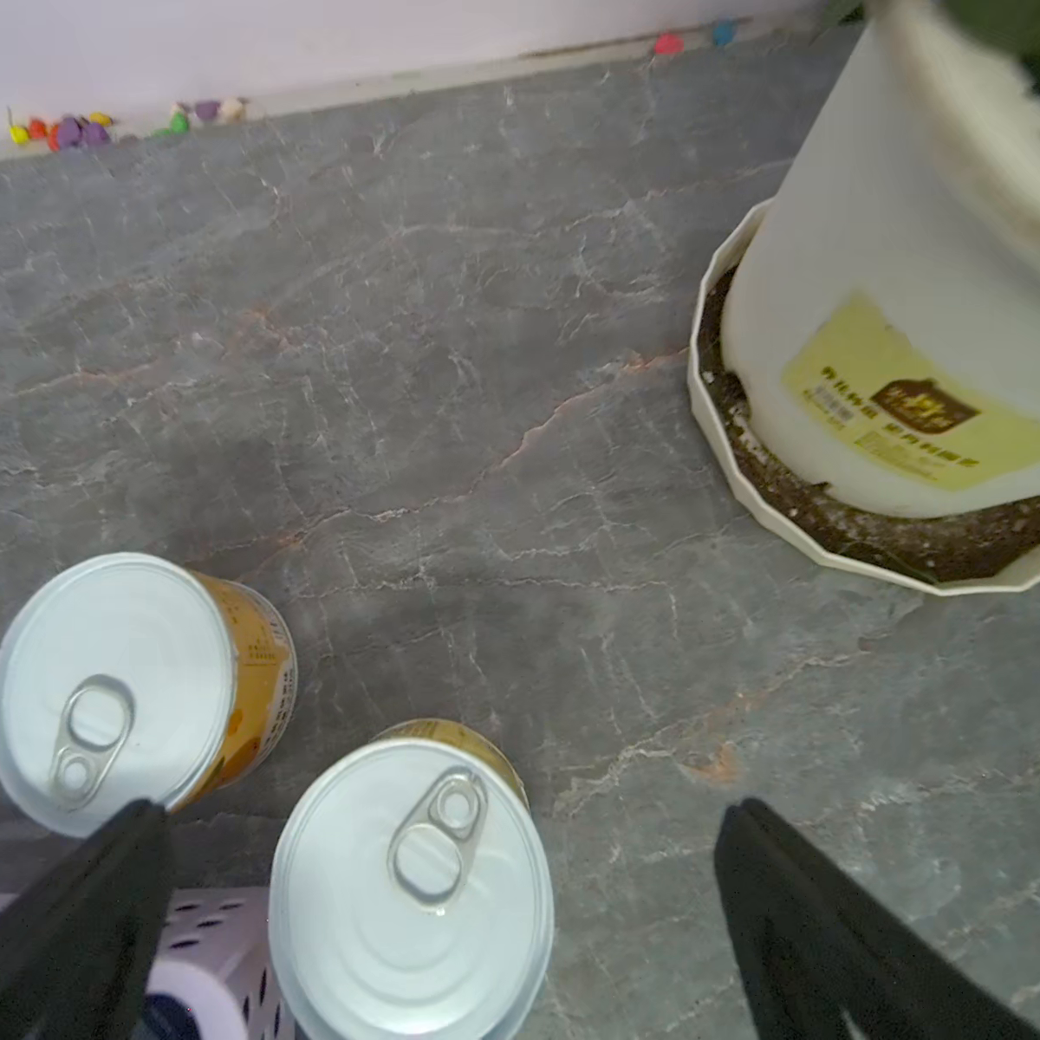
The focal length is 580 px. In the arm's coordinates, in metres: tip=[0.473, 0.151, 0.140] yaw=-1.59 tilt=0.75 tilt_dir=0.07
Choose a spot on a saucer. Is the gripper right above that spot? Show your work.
Saucer: pixel (936, 559)
Going straight down, the gripper lands at: (460, 777)
Offset right in the picture ≈ 0.173 m
Offset up in the picture ≈ 0.065 m
Picture right, in the arm's axes = (cos(yaw), sin(yaw)) = (cos(-1.59), sin(-1.59)) = (-0.019, -1.000)
Picture up, in the arm's axes = (-sin(yaw), cos(yaw)) = (1.000, -0.019)
Move = offset right · picture right + offset up · picture up = 0.173 · (-0.019, -1.000) + 0.065 · (1.000, -0.019) = (0.062, -0.174) m
Goal = tip + move = (0.473, 0.151) + (0.062, -0.174) = (0.535, -0.023) m
Distance to move = √(0.062² + (-0.174)²) = 0.185 m
Lined up (within 0.02 m)? 0.185 ≥ 0.02, so no
